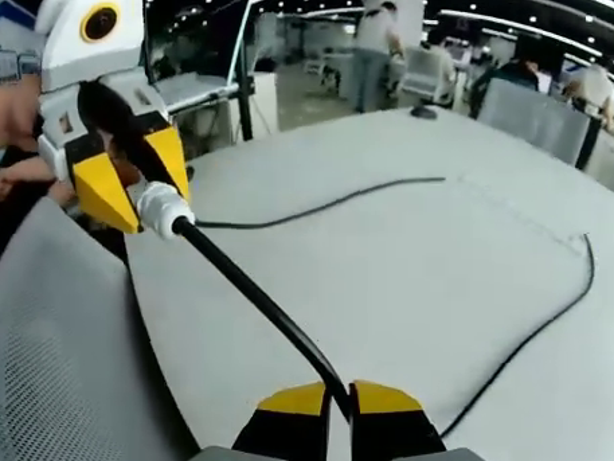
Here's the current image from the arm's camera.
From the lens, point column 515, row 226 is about 39.1 centimetres away.
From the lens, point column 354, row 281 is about 31.7 centimetres away.
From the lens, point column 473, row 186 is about 49.7 centimetres away.
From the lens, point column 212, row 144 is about 252.5 centimetres away.
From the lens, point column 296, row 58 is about 483.6 centimetres away.
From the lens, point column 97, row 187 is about 10.7 centimetres away.
